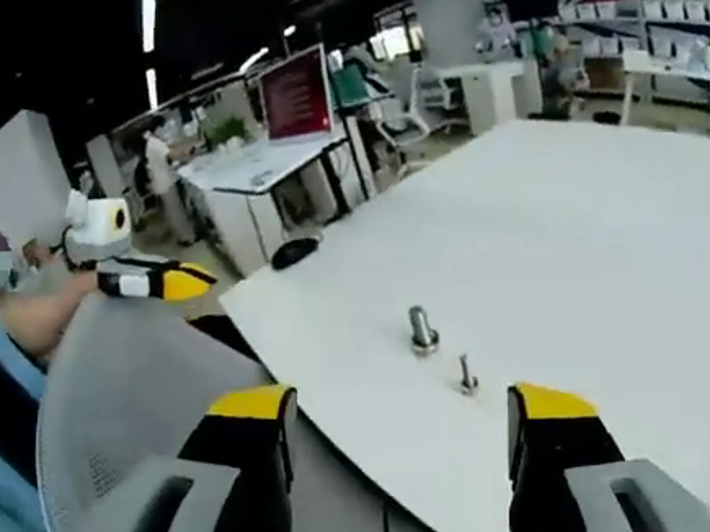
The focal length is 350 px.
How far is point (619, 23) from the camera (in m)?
3.37
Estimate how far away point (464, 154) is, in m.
1.02
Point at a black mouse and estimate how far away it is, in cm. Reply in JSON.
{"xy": [294, 248], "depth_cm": 72.6}
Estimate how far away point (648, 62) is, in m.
1.84
